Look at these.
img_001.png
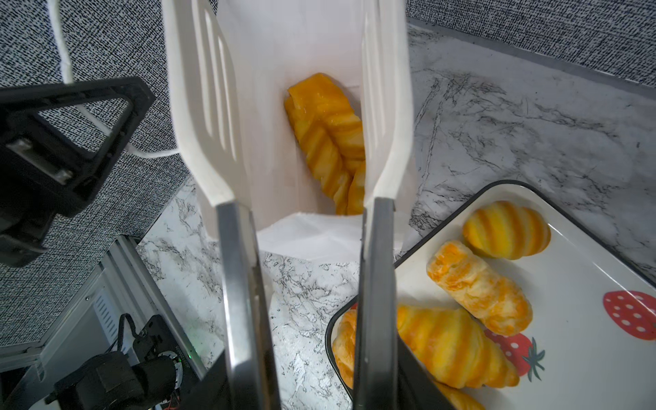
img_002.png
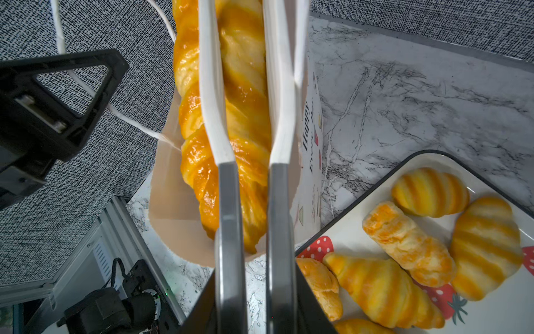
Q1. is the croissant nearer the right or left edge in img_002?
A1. right

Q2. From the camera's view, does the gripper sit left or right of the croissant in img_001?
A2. left

